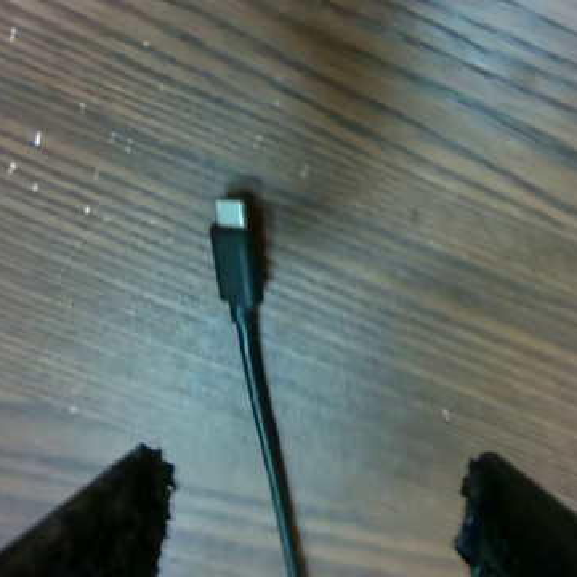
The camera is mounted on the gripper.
The remaining forward travel before the fingers are even with the long thin black charger is 1.8 inches.
The arm's lateral step to align the jaws with the long thin black charger is 0.8 inches left.
The vertical component of the long thin black charger's offset from the gripper axis, in the wrist image, is 1.2 inches up.
